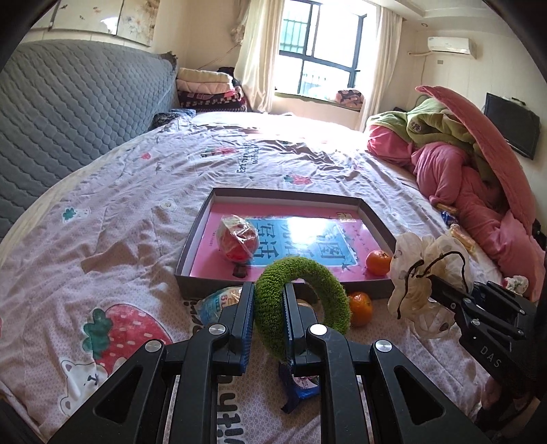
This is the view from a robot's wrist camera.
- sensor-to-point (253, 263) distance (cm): 27.2
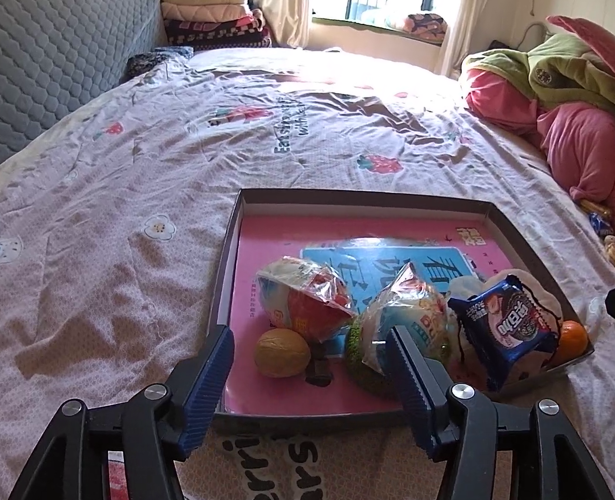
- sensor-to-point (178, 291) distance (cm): 23.2
